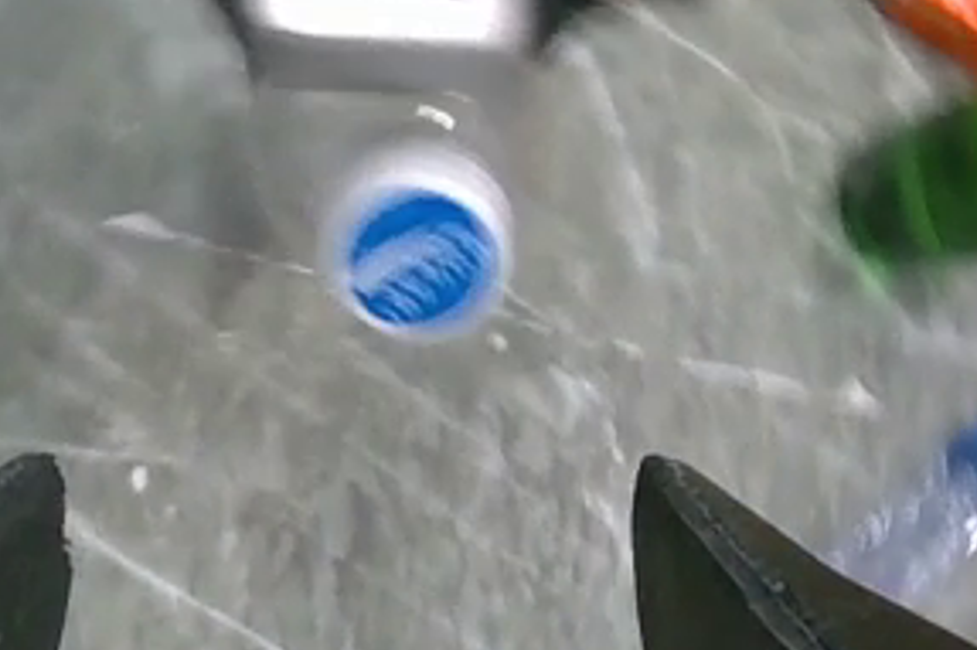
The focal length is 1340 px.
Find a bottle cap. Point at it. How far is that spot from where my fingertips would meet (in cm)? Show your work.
Where the fingertips would meet: pixel (345, 492), depth: about 14.9 cm
Bottle cap: pixel (417, 233), depth: about 21.7 cm
Ahead = object depth - fingertip depth = 21.7 - 14.9 = 6.8 cm
Right of the fingertips: about 0.9 cm
Down from the fingertips: about -3.3 cm
Total distance = sqrt(ahead^2 + right^2 + down^2) = sqrt(6.8^2 + 0.9^2 + (-3.3)^2) = 7.6 cm
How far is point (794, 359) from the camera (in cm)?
54.6
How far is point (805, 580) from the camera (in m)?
0.104
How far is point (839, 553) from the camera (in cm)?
54.5
